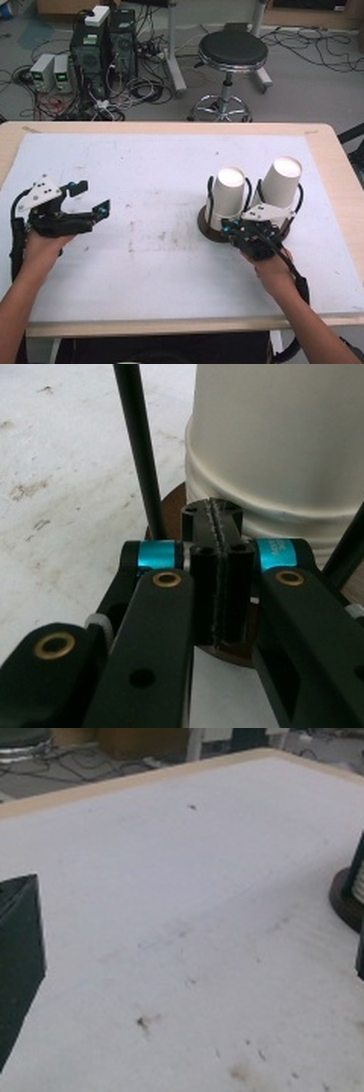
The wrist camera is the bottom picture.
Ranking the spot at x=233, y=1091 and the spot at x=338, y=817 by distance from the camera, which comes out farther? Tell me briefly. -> That would be the spot at x=338, y=817.
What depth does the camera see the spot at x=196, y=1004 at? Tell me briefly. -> It's roughly 23.1 cm from the lens.
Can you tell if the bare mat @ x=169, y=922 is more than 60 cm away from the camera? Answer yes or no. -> No.
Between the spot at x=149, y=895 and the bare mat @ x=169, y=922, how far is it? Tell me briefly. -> It's about 3.3 cm.
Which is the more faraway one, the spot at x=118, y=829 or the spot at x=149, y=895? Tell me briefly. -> the spot at x=118, y=829
